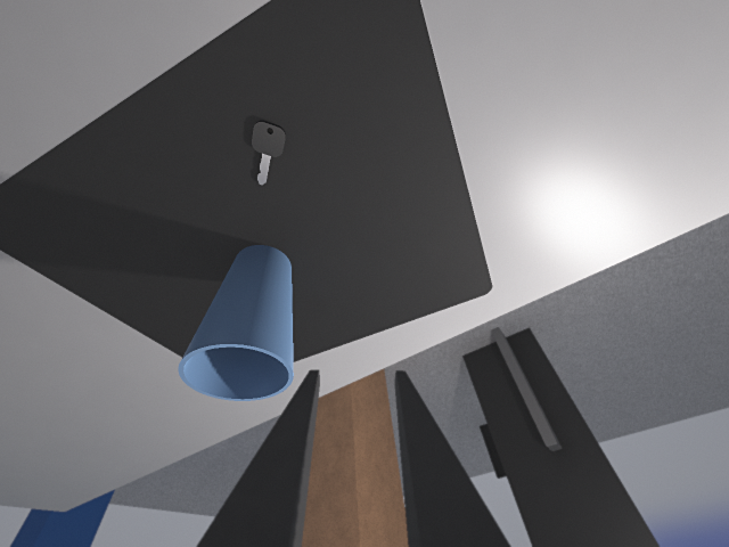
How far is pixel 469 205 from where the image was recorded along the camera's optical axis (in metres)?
0.253

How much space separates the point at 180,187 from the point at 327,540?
1.456 metres

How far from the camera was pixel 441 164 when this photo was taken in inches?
8.94

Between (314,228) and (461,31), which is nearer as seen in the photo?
(461,31)

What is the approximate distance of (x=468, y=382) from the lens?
2216mm

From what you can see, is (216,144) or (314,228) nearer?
(216,144)

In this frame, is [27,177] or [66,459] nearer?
[27,177]

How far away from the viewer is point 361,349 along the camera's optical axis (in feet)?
1.242

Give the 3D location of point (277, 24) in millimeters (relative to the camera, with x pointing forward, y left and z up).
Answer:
(166, 47, 133)

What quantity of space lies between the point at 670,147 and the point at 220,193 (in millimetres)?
339

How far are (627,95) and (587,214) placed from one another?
0.095 m

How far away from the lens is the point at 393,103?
0.197m

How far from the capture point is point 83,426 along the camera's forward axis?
17.74 inches

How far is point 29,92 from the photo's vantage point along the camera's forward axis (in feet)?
0.581

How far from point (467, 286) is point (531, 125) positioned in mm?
156

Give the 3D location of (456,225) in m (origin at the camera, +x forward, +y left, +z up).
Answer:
(0.265, -0.079, 0.041)

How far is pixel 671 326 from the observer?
1.946 meters
